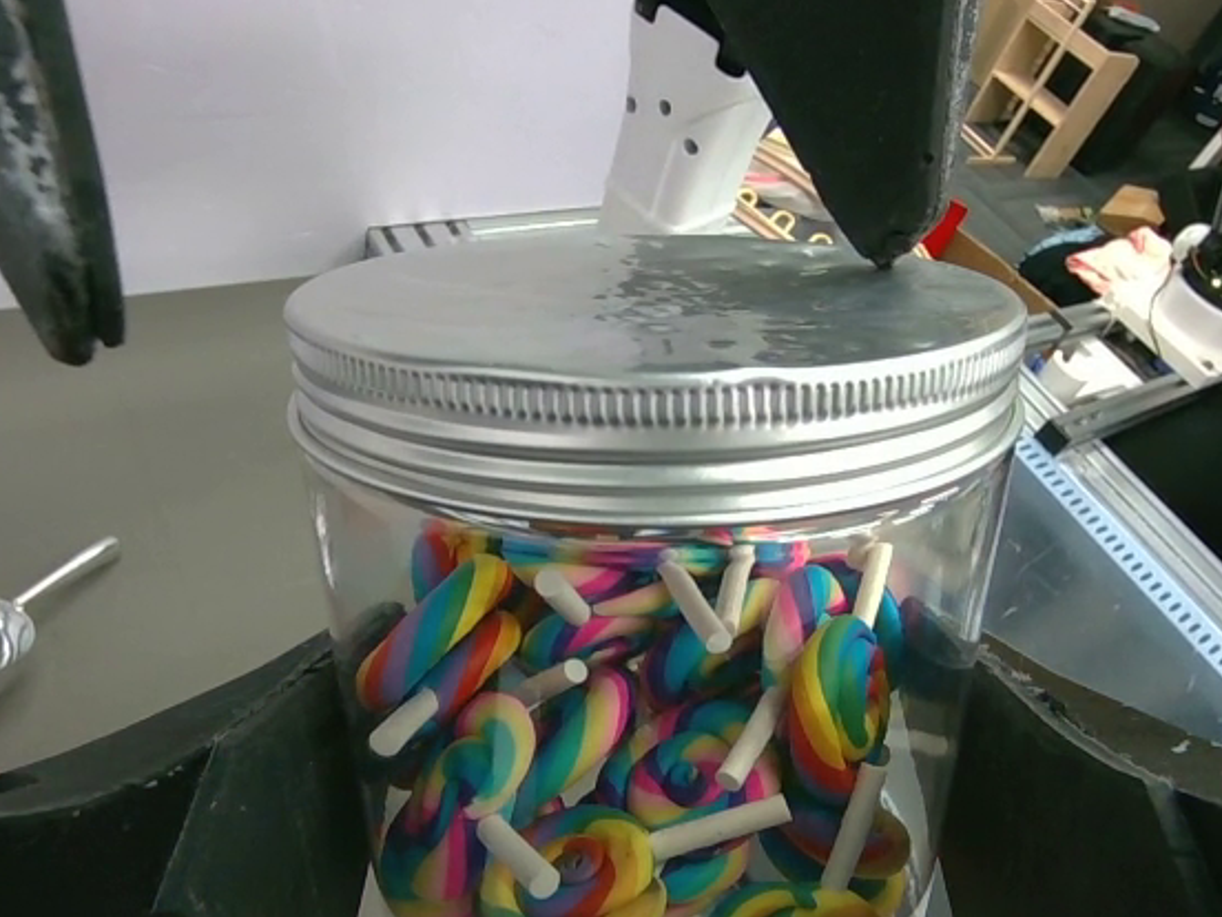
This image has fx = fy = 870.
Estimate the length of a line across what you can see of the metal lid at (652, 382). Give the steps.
Physical size ~ 6.7 cm
Edge pixels: (297, 382), (1015, 382)
Size in the image = 1015 - 297 = 718 px
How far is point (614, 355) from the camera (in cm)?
7.0
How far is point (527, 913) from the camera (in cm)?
8.9
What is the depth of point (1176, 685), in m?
0.691
